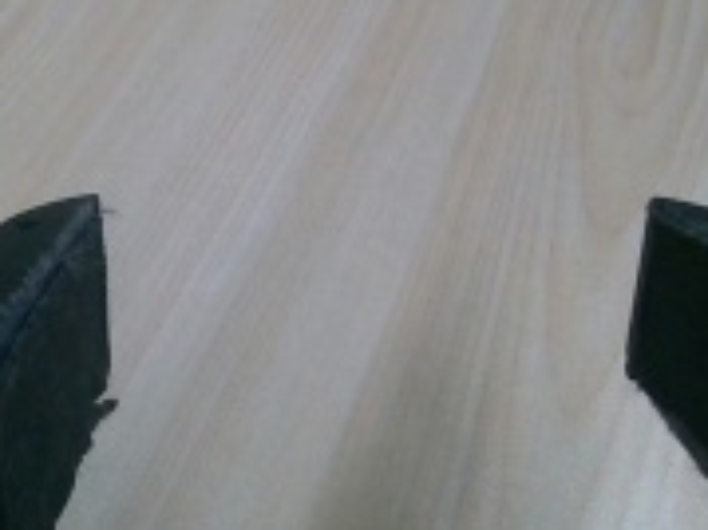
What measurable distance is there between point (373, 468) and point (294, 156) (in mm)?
74

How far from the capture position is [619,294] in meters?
0.182

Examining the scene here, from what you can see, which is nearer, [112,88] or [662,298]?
[662,298]

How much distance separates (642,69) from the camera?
0.218 meters

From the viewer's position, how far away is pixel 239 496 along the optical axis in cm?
15.4

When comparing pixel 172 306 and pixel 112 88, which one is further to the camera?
pixel 112 88

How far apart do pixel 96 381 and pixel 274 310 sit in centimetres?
7.8

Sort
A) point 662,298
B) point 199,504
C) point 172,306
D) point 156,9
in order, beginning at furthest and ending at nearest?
point 156,9 → point 172,306 → point 199,504 → point 662,298

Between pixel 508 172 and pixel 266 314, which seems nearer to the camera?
pixel 266 314

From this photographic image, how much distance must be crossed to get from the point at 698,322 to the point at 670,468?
7.9 cm

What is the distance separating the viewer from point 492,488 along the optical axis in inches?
6.21

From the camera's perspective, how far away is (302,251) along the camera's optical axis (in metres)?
0.182

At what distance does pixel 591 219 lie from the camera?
0.629 feet

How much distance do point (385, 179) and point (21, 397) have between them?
0.129 m

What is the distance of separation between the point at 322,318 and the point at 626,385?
6.0cm

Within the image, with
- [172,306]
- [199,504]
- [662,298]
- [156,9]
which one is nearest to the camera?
[662,298]

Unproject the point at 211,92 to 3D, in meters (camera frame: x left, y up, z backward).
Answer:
(0.035, 0.042, -0.205)

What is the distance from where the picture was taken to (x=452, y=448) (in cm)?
16.1

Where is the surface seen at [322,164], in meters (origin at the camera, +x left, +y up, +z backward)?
(0.008, 0.023, -0.195)

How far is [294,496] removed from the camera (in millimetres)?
155

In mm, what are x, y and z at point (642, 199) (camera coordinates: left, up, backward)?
(-64, 15, -195)

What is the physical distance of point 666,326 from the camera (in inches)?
3.92
